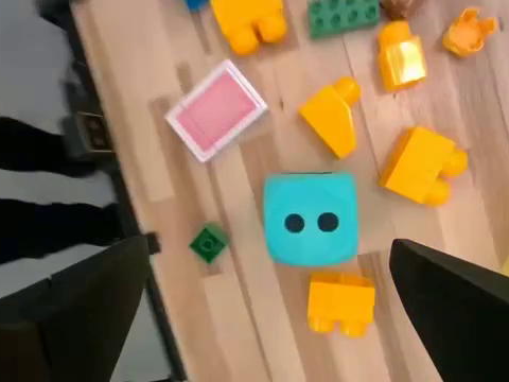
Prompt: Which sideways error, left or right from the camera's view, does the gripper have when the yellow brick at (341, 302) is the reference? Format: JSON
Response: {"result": "left"}

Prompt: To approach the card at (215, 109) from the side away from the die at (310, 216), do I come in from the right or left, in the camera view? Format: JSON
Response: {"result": "left"}

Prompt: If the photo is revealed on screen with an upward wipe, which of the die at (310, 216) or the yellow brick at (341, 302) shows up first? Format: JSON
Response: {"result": "the yellow brick"}

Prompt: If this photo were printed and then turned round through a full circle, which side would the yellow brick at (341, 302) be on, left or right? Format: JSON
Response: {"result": "right"}

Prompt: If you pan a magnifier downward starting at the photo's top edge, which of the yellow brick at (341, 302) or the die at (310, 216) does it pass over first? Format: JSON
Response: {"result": "the die"}

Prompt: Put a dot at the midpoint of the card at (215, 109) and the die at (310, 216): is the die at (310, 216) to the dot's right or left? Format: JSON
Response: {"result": "right"}

